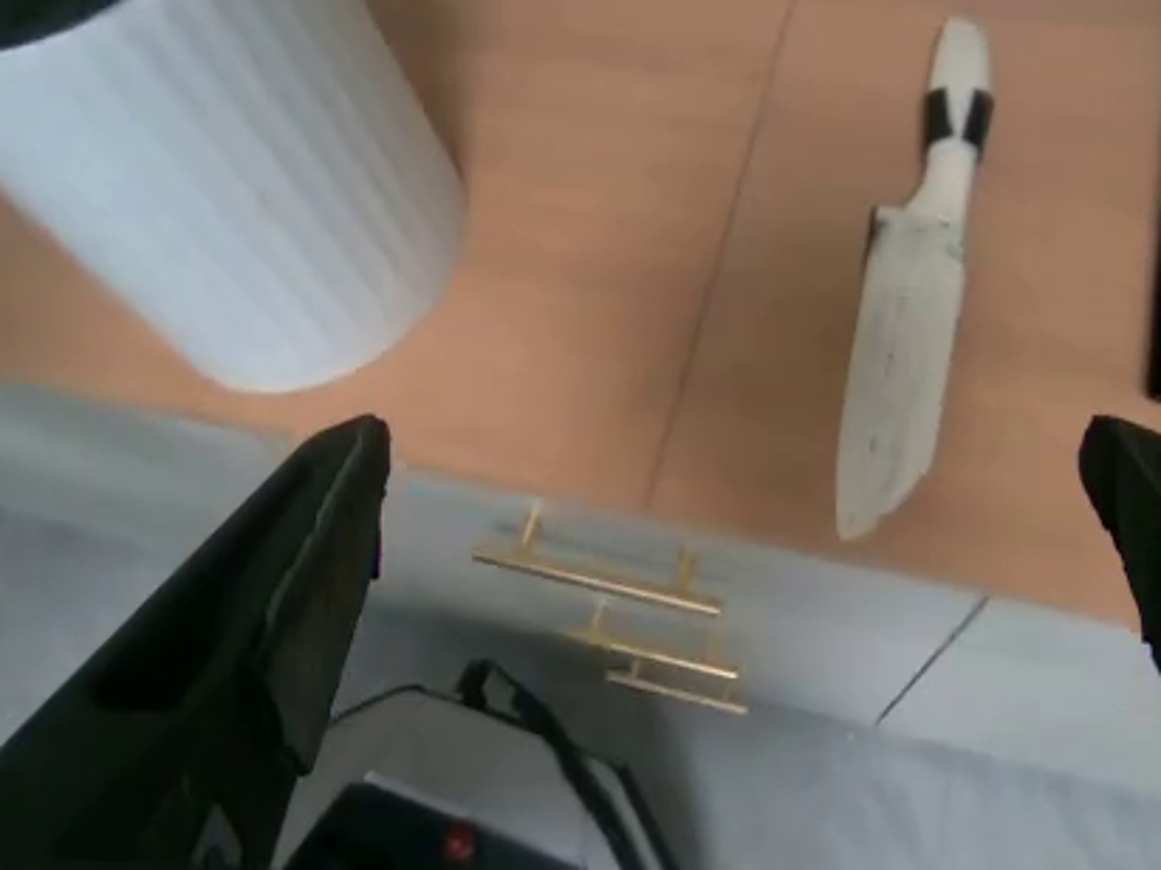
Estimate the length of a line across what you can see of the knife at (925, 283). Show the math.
Physical size ≈ 4.5 cm
Opposite edges: (865, 274), (965, 290)
Apparent size = √((965 − 865)² + (290 − 274)²) = 101 px
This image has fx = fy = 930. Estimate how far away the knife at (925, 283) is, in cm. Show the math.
Depth = focal length × physical size / apparent size = 930 × 4.5 / 101 = 41.4 cm
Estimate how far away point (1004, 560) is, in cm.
38.3
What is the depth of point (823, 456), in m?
0.41
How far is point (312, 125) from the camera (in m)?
0.33
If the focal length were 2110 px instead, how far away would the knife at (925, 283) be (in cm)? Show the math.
Depth = focal length × physical size / apparent size = 2110 × 4.5 / 101 = 94.0 cm
